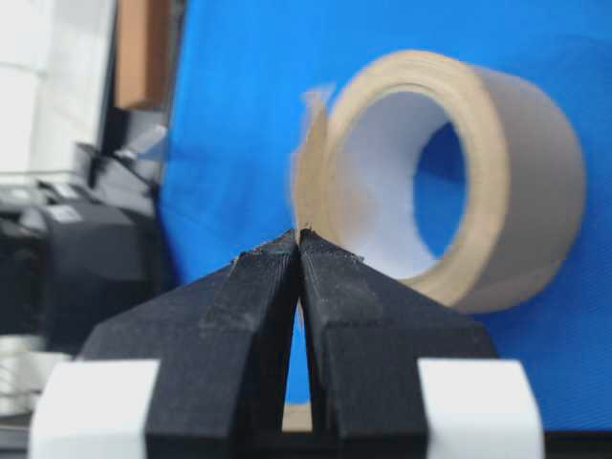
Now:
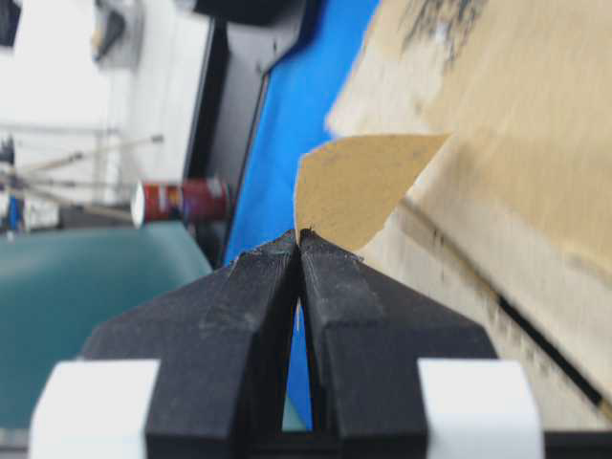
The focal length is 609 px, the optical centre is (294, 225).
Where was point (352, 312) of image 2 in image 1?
on the gripper
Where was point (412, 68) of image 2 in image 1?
out of view
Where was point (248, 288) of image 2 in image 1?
on the gripper
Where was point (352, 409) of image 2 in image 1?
on the gripper
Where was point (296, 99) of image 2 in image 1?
hidden
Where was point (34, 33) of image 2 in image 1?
out of view
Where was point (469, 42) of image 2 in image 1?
out of view
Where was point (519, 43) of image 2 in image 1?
out of view
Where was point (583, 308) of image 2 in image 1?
out of view
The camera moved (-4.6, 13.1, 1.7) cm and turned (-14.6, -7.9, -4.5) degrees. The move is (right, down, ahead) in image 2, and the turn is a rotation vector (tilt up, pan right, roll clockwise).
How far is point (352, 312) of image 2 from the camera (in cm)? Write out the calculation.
In image 1: it moves with the camera, so can't triangulate
Depth: about 8.2 cm
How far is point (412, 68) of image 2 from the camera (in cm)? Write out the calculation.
In image 1: out of view, so can't triangulate
Depth: about 21.5 cm
